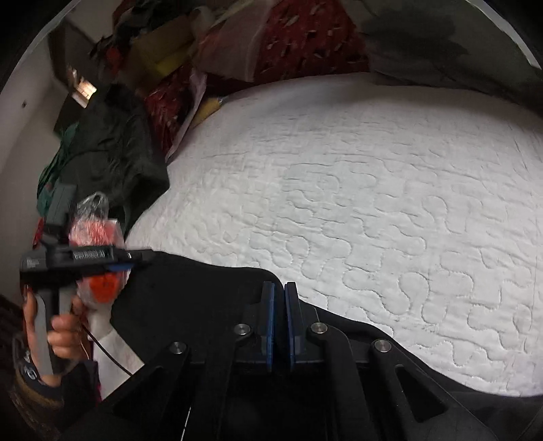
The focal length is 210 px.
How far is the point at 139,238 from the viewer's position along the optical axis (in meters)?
0.350

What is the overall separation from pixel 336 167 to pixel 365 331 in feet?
0.492

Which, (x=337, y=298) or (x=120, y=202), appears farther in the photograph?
(x=120, y=202)

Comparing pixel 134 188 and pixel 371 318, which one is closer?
pixel 371 318

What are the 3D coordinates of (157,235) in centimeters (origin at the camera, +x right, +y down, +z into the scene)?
(-20.0, 0.7, 31.0)

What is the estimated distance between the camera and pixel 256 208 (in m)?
0.220

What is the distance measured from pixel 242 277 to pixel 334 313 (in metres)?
0.085

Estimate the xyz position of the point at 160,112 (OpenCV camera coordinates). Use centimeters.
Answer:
(-40.2, -41.3, 55.4)

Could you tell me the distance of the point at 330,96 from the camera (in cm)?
26.2

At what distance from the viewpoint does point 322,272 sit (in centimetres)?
15.5

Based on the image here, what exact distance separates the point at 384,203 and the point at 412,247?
1.71 inches

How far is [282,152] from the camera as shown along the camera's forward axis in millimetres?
243

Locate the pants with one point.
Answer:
(190,299)

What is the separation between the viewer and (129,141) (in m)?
0.391

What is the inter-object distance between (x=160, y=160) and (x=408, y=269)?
20.33 inches

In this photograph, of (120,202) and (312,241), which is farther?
(120,202)

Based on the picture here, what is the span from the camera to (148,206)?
0.397m

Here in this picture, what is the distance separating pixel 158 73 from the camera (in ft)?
1.596
